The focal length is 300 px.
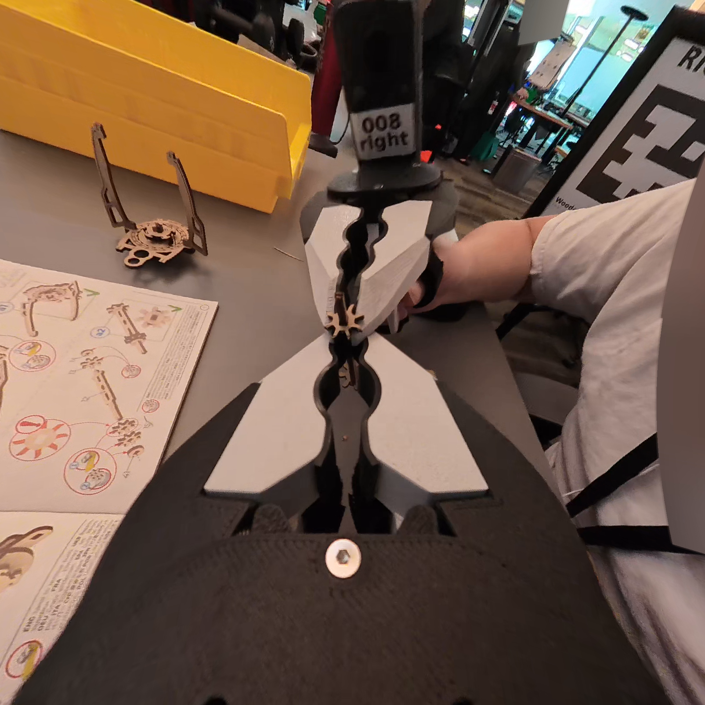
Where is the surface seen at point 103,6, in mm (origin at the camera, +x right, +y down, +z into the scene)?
(-296, -412, 352)

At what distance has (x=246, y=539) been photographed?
53 millimetres

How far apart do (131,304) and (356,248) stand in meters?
0.17

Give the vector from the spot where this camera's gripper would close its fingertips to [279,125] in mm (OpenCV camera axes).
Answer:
(-67, -196, 121)

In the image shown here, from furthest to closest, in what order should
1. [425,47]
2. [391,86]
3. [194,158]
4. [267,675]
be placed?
1. [425,47]
2. [194,158]
3. [391,86]
4. [267,675]

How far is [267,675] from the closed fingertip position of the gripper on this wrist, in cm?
12.8

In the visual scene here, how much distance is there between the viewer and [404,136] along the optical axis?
7.51 inches

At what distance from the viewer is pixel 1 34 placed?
0.23 m

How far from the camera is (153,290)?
229 mm

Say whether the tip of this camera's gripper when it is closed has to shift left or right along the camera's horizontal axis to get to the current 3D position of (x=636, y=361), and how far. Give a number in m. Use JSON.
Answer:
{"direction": "right", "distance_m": 0.240}

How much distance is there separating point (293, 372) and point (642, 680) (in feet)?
0.30

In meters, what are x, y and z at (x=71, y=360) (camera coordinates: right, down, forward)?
(-0.169, 0.005, 0.178)

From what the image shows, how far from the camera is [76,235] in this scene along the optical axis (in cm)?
23.9

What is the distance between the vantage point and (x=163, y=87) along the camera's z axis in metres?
0.25

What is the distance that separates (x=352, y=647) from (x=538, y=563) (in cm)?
3.5

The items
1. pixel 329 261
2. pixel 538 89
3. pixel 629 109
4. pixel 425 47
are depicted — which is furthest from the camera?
pixel 538 89

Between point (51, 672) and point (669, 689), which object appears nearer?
point (51, 672)

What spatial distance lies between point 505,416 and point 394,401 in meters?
0.23

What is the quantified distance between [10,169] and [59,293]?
169 millimetres

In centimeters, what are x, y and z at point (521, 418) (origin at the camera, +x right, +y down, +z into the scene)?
(15.6, 6.1, 27.4)

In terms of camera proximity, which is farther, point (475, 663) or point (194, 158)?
point (194, 158)

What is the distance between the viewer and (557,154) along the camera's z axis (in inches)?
167.23

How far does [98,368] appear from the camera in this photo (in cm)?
18.1

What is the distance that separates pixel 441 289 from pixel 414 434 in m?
0.23

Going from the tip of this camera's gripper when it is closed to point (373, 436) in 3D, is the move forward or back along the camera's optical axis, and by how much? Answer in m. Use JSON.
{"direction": "back", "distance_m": 0.076}

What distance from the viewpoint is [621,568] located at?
209 millimetres

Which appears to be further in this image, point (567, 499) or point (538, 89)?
point (538, 89)
